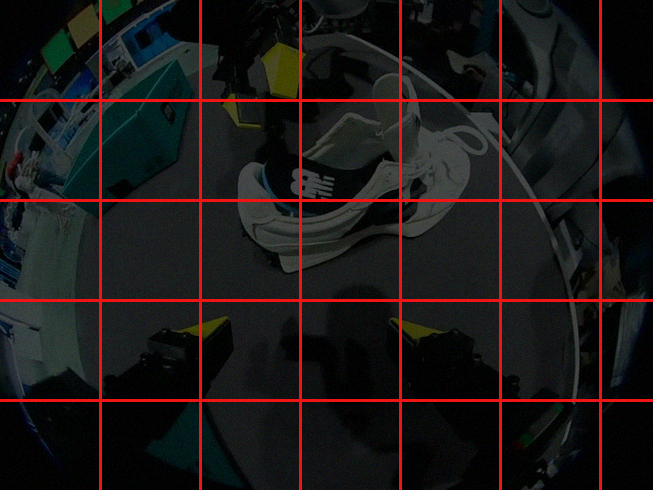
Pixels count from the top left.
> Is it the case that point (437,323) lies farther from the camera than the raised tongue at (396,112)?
yes
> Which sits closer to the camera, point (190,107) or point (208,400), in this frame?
point (208,400)
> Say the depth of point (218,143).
34 centimeters
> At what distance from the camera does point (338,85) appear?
38 centimeters
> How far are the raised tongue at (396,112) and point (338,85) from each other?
34 centimeters
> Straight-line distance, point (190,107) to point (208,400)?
64 centimeters
